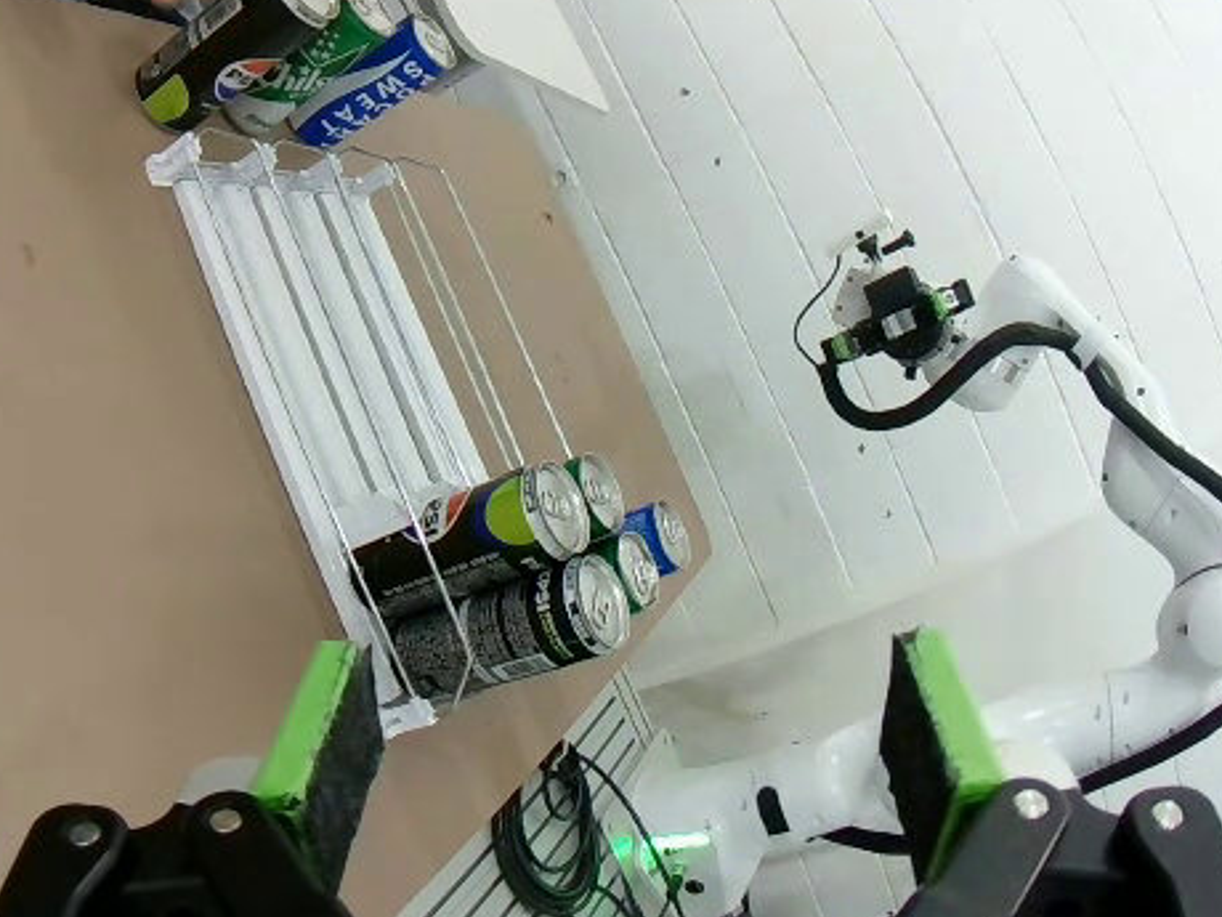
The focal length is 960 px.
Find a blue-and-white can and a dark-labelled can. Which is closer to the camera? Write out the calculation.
Blue-and-white can: at (418, 51), depth ≈ 66.6 cm
Dark-labelled can: at (511, 527), depth ≈ 49.5 cm
Comparison: 49.5 < 66.6
Answer: dark-labelled can
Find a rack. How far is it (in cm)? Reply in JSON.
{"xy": [351, 397], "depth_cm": 63.6}
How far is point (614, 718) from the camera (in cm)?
105.1
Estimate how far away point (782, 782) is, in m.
0.915
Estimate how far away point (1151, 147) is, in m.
1.543
